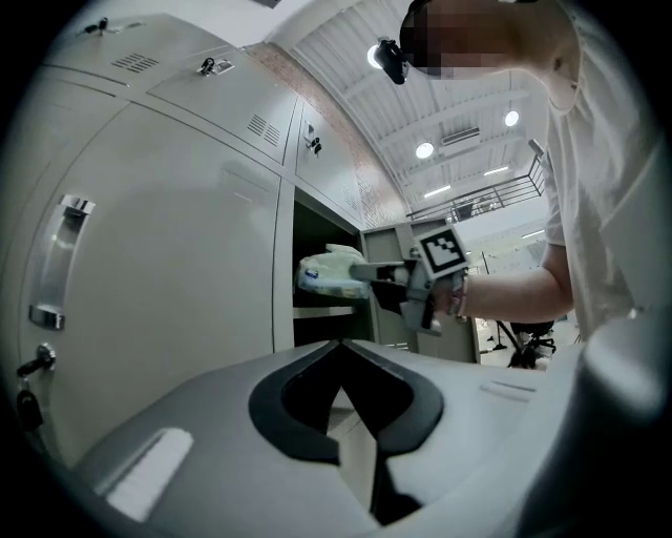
How much distance separates the camera from the bag at pixel column 330, row 276, in centimeters? A rough figure will do. Don't use digits. -> twenty-nine centimetres
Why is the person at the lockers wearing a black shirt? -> The shirt is actually white, not black.
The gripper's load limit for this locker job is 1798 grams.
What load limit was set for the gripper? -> 1798 grams
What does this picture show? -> A fisheye view from a gripper shows a person in a white shirt using another hand-held gripper to hold a soft, pale package at an open locker.
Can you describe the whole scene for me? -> A bank of grey metal lockers with keys hanging from their doors fills the left side, and one compartment stands open. A person in a white top reaches in from the right with a gripper device bearing a black-and-white square marker, holding a pale package. Behind them is a bright, high-ceilinged room with round lights, a brick wall and a railed upper level.
